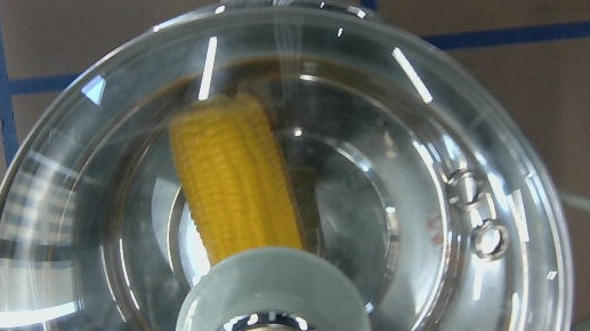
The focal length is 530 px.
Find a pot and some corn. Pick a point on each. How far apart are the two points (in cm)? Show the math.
Pot: pixel (425, 207), depth ≈ 27.0 cm
Corn: pixel (227, 160), depth ≈ 24.6 cm
Difference across the image ≈ 10.1 cm
Depth difference = 27.0 - 24.6 = 2.4 cm
Distance = √(difference across the image² + depth difference²) = √(10.1² + 2.4²) = 10.4 cm
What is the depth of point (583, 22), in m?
0.32
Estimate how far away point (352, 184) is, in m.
0.29
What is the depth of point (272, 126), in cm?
26.1
